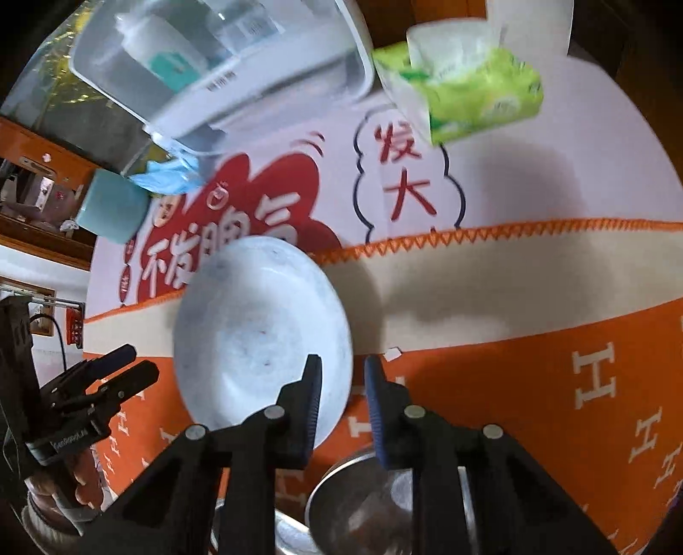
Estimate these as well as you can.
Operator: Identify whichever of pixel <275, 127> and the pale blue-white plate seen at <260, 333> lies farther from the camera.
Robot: pixel <275, 127>
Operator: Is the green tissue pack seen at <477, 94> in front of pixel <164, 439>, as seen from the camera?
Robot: yes
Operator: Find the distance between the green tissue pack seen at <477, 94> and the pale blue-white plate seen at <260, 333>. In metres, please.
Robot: 0.263 m
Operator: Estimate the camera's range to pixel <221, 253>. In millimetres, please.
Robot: 208 mm
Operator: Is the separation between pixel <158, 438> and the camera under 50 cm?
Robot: yes
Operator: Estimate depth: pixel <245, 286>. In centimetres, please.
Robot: 21.6 cm
